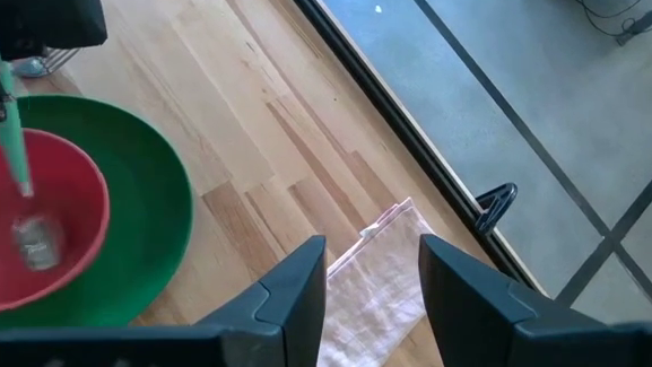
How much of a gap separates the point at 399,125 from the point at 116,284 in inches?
15.62

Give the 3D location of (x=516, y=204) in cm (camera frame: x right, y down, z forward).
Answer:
(89.0, 10.0, 166.3)

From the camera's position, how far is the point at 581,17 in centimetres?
238.8

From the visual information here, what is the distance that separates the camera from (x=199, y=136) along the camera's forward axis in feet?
1.49

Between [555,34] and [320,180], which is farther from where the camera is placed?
[555,34]

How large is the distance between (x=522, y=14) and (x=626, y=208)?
1298mm

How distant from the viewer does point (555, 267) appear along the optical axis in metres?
1.60

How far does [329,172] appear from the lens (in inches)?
19.09

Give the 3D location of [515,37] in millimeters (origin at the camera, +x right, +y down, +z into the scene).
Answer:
(1126, -865, 2122)

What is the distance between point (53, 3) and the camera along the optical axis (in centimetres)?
25.0

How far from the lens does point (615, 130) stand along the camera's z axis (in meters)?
2.07

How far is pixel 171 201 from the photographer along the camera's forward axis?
39.8 centimetres

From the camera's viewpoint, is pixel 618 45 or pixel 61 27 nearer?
pixel 61 27

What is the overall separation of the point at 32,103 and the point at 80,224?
13.5cm

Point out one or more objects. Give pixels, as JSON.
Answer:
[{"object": "green-handled spoon", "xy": [14, 153]}]

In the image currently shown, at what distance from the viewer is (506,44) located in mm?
2074

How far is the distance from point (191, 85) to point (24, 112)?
0.563 feet

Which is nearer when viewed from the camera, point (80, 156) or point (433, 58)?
point (80, 156)
